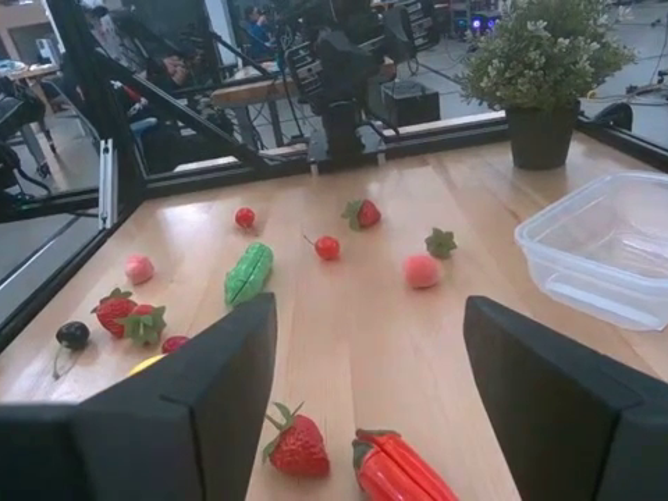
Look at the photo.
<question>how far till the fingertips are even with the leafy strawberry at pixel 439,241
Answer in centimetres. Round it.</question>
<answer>About 31 cm</answer>
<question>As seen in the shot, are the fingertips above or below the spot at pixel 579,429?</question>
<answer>Above</answer>
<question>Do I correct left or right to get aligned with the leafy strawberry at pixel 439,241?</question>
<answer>Right</answer>
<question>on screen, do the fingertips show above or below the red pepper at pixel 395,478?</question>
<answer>Above</answer>
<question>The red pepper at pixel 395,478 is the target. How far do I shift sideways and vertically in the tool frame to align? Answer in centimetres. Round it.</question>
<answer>2 cm to the right, 12 cm down</answer>
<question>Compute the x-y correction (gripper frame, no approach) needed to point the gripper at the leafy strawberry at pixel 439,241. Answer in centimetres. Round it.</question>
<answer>10 cm to the right, 9 cm down</answer>
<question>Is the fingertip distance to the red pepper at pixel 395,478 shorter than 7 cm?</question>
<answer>No</answer>
